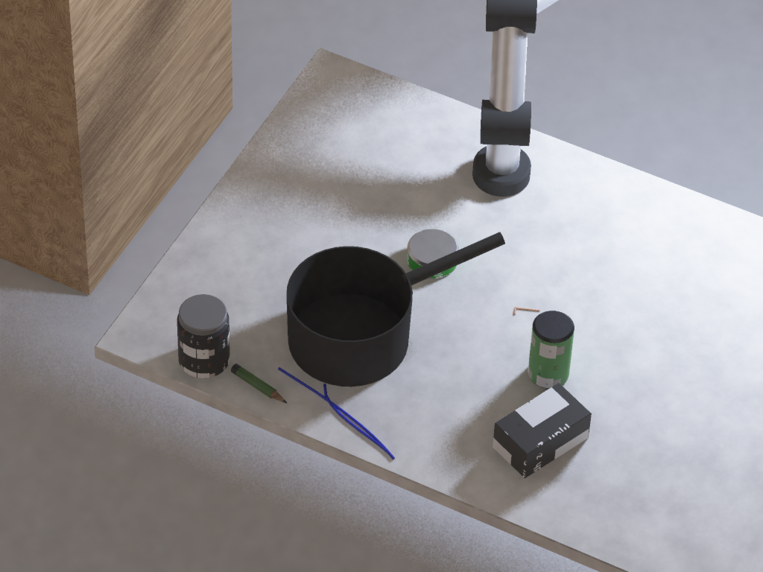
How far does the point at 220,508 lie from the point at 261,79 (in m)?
1.099

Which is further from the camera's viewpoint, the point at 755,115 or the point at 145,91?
the point at 755,115

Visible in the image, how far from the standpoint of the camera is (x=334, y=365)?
190.85 inches

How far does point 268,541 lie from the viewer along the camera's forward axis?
5.568 metres

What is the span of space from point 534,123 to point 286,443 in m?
0.968

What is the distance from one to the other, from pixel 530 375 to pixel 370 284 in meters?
0.304

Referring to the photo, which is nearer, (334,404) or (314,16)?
(334,404)

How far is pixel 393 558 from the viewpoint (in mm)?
5549

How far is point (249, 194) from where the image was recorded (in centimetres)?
515.0

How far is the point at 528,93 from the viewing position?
6.324m

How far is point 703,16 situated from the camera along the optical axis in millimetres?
6486

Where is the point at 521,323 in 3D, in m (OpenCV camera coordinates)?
(0.226, 0.061, 4.981)

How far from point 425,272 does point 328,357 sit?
211 mm

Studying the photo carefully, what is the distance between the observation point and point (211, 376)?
4.882 metres

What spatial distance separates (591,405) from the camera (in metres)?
4.874

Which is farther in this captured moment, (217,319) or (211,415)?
(211,415)

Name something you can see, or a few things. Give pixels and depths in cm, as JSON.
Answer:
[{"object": "pot", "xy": [358, 310], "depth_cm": 498.4}]

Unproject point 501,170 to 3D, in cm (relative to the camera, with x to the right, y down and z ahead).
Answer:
(20.1, -19.4, 513.7)
